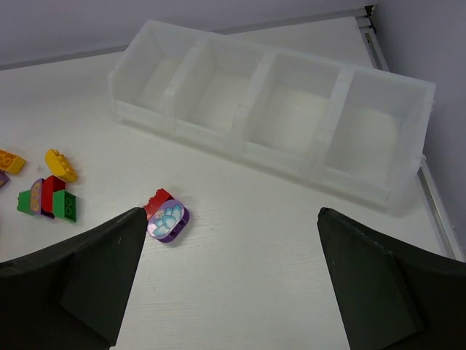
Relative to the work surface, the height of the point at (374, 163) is 0.0 cm.
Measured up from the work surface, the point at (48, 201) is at 3.0 cm.
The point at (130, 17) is 4.7 cm above the work surface.
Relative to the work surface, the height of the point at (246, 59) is 4.8 cm.
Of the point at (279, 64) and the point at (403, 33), the point at (403, 33) is lower.
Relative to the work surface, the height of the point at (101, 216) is 0.0 cm.
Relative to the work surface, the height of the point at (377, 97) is 3.4 cm.
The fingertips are 27.6 cm off the work surface.
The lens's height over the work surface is 42.0 cm.
